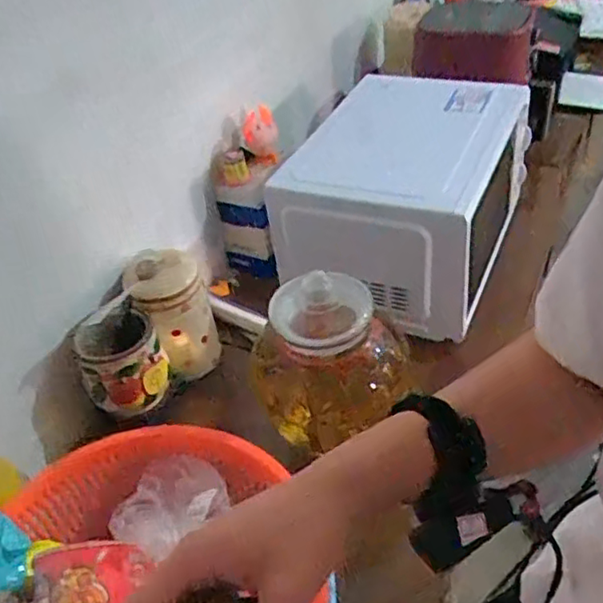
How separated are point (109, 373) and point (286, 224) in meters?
0.331

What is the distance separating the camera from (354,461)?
1.290 ft

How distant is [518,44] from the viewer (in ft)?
4.247

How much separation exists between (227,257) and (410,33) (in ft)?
2.247

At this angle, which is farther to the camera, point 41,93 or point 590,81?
point 590,81

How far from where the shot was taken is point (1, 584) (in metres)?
0.658

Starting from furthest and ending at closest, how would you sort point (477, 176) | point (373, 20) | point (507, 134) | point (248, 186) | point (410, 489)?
point (373, 20) > point (248, 186) > point (507, 134) > point (477, 176) > point (410, 489)

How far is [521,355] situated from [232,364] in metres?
0.688

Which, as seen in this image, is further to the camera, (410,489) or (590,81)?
(590,81)

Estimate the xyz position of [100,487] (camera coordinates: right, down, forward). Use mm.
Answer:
(-240, 222, 746)

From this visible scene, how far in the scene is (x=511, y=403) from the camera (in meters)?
0.425

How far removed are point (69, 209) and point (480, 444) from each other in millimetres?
850

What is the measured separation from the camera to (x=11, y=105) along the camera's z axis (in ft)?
2.137

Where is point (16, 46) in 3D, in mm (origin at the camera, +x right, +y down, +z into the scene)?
(-224, -200, 492)

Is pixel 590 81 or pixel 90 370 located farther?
pixel 590 81

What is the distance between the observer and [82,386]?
84.6 centimetres

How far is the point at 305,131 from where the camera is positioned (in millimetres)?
1536

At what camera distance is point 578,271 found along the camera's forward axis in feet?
1.226

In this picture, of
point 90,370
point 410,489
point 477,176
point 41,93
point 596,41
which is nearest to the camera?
point 410,489

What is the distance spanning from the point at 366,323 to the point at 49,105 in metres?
0.422

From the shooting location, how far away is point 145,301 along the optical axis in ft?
2.979

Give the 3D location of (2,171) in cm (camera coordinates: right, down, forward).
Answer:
(-40.9, -17.8, 85.6)

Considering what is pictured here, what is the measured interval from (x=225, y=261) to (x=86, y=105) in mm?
490
